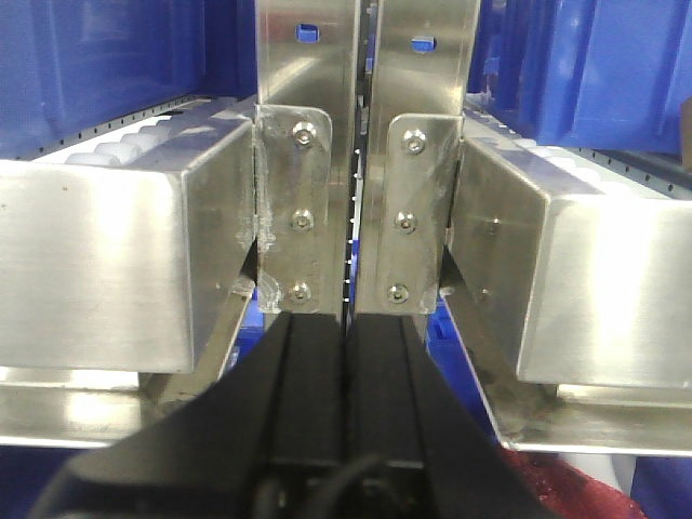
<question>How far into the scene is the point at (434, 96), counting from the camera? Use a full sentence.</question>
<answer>The depth of the point at (434, 96) is 285mm.</answer>
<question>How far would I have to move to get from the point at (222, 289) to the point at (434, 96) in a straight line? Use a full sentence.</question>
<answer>The 3D distance between the point at (222, 289) and the point at (434, 96) comes to 152mm.</answer>
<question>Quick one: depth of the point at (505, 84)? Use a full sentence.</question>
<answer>The camera sees the point at (505, 84) at a depth of 585mm.</answer>
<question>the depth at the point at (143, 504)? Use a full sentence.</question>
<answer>The range from the camera to the point at (143, 504) is 54mm.</answer>
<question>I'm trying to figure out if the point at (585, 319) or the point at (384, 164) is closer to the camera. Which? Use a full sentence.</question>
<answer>Between the point at (585, 319) and the point at (384, 164), the lens is nearest to the point at (585, 319).</answer>
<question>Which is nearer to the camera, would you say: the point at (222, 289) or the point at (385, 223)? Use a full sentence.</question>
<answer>Looking at the point at (222, 289) and the point at (385, 223), the camera sits closer to the point at (222, 289).</answer>
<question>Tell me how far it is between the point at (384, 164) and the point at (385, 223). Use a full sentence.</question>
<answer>The estimated distance from the point at (385, 223) to the point at (384, 164) is 37mm.</answer>
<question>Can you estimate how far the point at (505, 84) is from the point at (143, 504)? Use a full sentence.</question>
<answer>The 3D distance between the point at (143, 504) and the point at (505, 84) comes to 601mm.</answer>
